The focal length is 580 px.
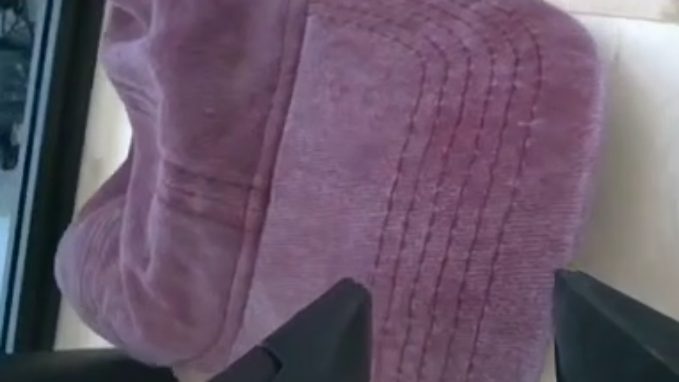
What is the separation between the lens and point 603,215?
0.14 m

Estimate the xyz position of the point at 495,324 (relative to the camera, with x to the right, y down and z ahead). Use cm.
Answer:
(3.6, 3.1, 13.0)

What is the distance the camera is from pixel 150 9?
0.527ft

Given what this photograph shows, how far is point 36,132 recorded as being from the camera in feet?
0.94

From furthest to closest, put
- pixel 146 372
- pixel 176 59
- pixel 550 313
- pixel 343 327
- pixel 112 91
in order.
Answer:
pixel 112 91 > pixel 146 372 > pixel 176 59 > pixel 550 313 > pixel 343 327

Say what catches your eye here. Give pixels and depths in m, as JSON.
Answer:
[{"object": "maroon hat", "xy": [345, 166], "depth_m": 0.146}]

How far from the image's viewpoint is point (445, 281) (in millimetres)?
134

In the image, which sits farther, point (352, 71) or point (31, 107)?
point (31, 107)

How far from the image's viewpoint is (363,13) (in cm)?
14.5

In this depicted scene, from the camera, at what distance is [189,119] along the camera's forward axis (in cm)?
15.9

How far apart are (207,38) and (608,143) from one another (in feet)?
0.35

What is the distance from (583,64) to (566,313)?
6.0 centimetres

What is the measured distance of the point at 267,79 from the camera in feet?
0.51

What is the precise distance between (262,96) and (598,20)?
0.09m

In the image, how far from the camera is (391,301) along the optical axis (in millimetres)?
141

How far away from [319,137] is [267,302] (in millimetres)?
47

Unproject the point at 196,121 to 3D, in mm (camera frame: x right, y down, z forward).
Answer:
(-38, -19, 159)

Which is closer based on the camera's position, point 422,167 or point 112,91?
point 422,167
